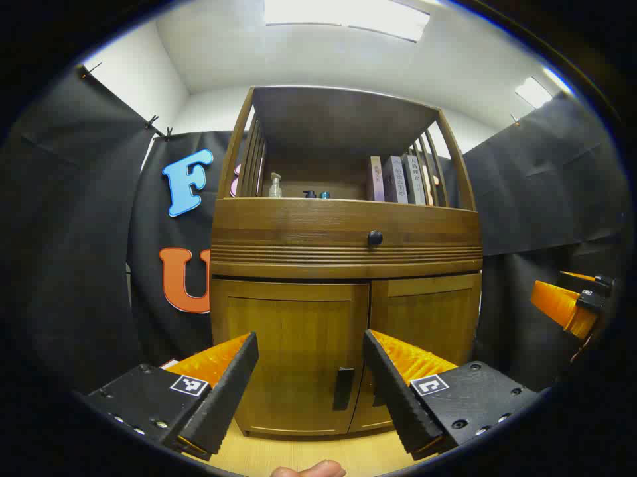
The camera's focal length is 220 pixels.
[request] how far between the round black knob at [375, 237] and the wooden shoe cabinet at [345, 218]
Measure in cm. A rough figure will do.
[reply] 6
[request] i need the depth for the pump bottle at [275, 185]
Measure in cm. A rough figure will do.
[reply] 68
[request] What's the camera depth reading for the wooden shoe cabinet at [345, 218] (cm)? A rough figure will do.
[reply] 35
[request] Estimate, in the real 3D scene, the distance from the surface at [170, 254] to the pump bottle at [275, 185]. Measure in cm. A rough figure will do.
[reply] 52
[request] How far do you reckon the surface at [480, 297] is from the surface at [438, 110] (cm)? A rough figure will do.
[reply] 63
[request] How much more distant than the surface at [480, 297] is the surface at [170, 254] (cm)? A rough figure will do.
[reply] 36
